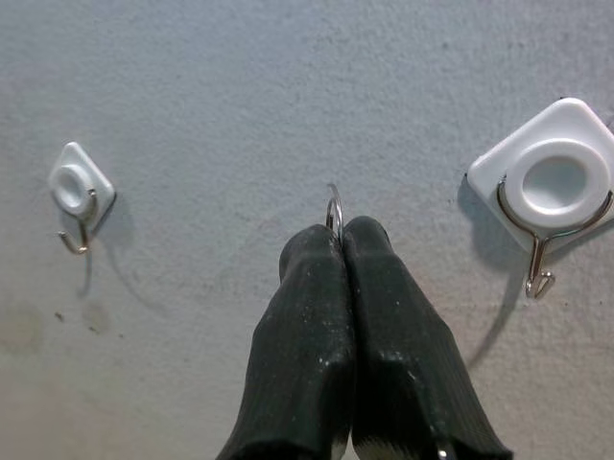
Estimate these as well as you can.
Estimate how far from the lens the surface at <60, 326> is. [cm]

26.6 centimetres

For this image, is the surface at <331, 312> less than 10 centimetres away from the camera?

yes

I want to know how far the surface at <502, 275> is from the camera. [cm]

14.1 centimetres

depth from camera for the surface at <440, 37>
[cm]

12.9 centimetres

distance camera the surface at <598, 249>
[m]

0.124 metres

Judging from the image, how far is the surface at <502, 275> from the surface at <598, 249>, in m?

0.030 metres

